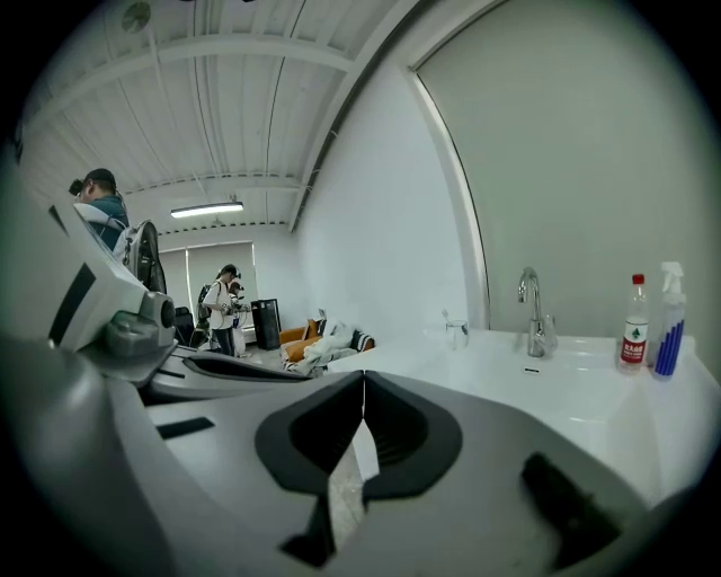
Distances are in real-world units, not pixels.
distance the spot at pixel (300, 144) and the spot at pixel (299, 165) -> 1.3 feet
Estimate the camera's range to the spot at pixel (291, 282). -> 11.5 feet
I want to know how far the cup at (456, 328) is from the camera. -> 1.8 feet
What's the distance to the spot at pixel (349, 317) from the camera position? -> 5.3 feet
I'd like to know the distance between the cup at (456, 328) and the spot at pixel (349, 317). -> 3.8 feet
